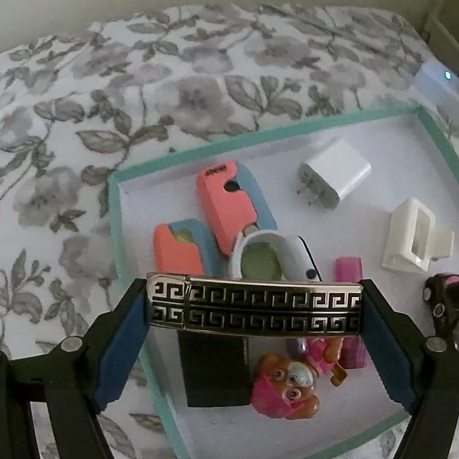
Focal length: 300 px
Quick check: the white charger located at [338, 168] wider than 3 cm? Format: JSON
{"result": true}

